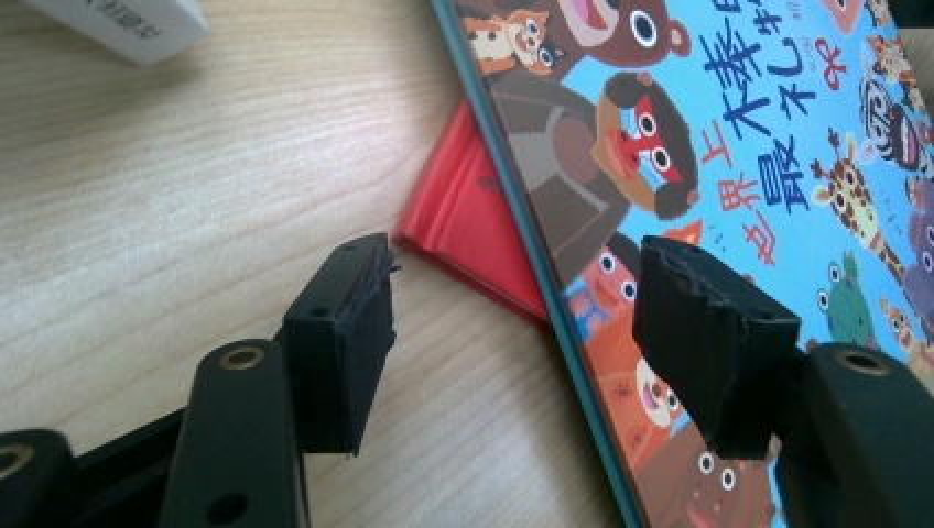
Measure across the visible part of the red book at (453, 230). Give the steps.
True size ≈ 2.7 cm
Endpoints: (408, 247), (507, 211)
Size in the image = √((507 − 408)² + (247 − 211)²) = 105 px
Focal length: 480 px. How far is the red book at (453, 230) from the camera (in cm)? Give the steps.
Distance from the camera = focal length × true size / size in the image = 480 × 2.7 / 105 = 12.3 cm
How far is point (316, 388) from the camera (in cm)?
6.8
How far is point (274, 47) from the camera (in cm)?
11.5
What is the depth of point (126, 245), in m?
0.10
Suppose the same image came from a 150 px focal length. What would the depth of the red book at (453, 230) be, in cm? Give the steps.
Distance from the camera = focal length × true size / size in the image = 150 × 2.7 / 105 = 3.9 cm
